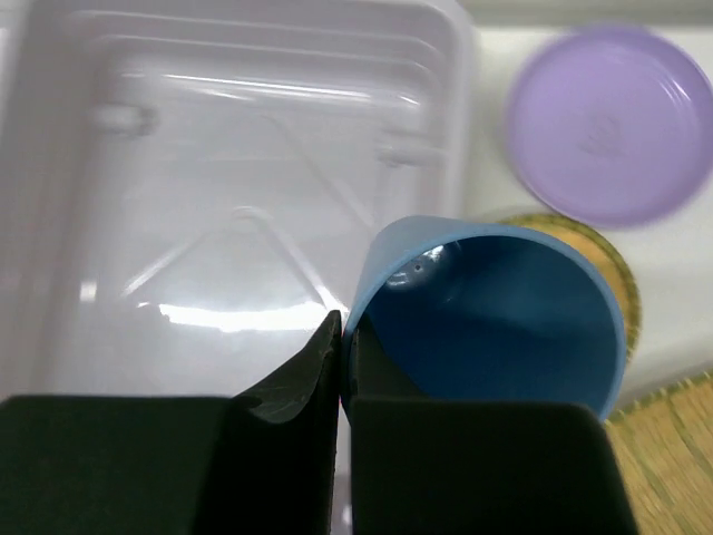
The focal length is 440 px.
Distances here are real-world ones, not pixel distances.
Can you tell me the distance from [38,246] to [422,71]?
1.282ft

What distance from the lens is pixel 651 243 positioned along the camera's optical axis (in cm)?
42.0

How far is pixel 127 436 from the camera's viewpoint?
32 millimetres

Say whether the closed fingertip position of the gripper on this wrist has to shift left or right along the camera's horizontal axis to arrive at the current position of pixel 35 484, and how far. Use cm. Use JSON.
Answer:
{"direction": "left", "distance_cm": 1.7}

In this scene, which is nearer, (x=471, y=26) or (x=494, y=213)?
(x=471, y=26)

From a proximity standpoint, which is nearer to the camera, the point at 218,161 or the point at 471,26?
the point at 471,26

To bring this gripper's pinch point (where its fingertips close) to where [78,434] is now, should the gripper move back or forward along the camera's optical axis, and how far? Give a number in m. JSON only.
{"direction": "back", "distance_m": 0.117}

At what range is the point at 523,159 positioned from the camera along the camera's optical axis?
16.90 inches

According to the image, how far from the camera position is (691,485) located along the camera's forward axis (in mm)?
390

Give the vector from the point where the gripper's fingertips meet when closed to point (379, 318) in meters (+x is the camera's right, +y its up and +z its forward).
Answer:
(0.012, -0.007, 0.065)

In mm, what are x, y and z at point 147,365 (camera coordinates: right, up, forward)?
(-219, -100, 433)

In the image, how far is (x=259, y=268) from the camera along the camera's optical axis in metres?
0.437

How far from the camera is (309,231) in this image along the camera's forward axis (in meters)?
0.438

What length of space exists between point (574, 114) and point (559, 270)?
13.72 inches

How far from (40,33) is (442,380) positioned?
442 millimetres

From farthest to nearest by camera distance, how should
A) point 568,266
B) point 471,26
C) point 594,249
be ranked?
point 594,249 → point 471,26 → point 568,266

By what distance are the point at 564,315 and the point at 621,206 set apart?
327mm

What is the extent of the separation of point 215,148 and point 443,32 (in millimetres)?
250

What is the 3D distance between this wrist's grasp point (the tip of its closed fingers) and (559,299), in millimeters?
76

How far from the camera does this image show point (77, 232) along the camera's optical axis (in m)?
0.433

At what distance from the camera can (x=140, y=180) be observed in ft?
1.488

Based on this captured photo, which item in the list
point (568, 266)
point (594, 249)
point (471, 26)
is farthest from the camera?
point (594, 249)

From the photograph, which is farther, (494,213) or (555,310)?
(494,213)

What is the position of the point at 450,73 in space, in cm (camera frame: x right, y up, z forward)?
(7.1, 16.1, 36.6)

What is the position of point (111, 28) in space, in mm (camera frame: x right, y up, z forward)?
(-244, 226, 414)

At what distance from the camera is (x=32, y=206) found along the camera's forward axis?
1.271ft

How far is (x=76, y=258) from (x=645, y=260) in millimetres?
561
